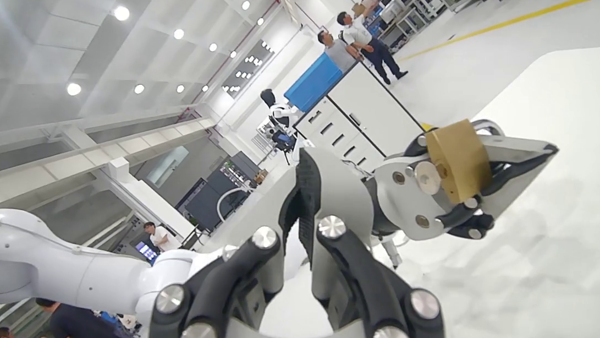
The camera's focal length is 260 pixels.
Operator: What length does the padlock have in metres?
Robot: 0.047
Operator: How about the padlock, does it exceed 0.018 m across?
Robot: yes
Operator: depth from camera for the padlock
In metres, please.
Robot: 0.161
